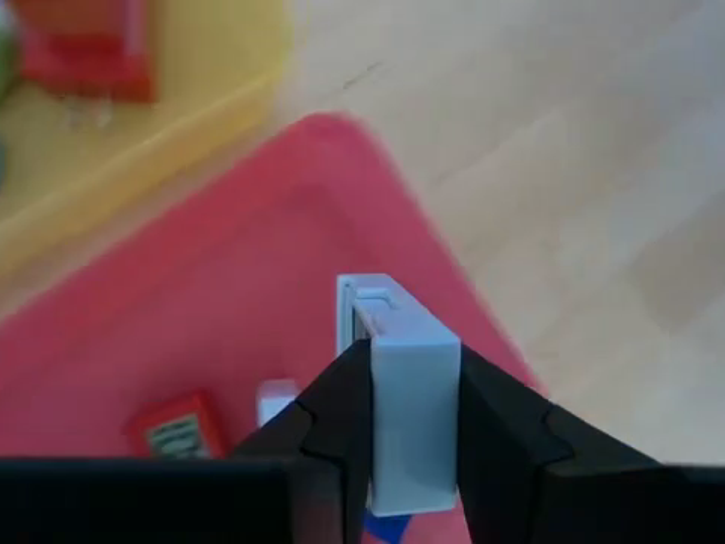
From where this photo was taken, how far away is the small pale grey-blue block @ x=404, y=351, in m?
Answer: 0.086 m
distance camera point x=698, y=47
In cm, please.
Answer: 28.2 cm
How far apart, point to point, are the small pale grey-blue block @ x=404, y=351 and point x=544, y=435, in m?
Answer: 0.028 m
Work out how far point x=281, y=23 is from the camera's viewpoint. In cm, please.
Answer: 23.3 cm
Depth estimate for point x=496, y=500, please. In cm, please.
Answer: 7.1 cm
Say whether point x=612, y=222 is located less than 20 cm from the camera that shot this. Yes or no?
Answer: no
